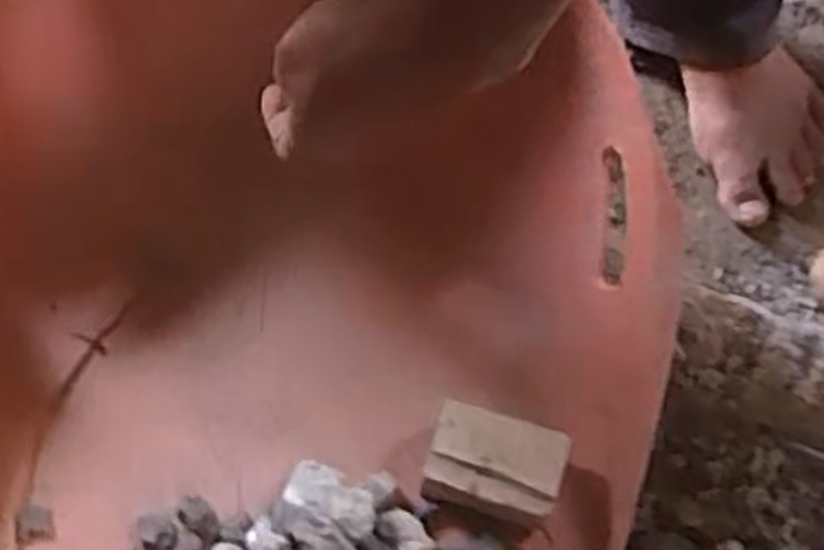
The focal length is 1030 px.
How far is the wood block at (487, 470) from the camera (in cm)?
60.2
